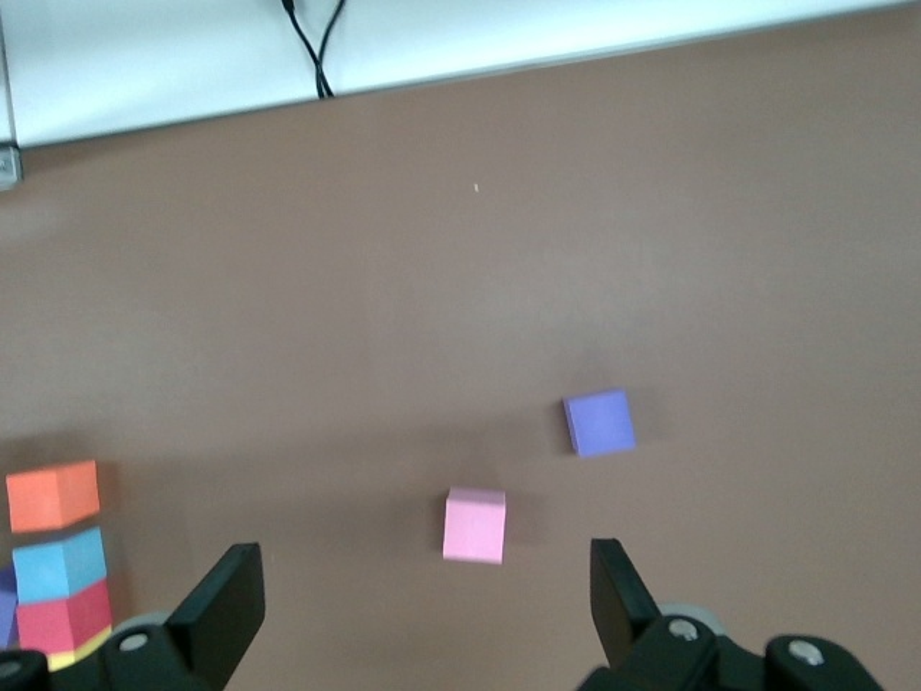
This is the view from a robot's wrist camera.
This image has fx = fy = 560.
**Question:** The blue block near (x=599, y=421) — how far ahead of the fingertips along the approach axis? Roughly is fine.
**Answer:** 16 inches

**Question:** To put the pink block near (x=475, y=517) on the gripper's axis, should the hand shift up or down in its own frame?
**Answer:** down

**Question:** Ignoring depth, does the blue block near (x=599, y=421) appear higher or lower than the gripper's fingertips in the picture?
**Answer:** higher

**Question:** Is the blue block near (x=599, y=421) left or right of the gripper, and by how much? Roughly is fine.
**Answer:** 6 inches to the right

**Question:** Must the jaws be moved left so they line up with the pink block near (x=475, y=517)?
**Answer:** no

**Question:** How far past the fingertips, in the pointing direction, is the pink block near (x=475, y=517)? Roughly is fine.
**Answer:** 16 inches

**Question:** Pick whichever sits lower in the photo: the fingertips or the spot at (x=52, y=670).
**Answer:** the spot at (x=52, y=670)

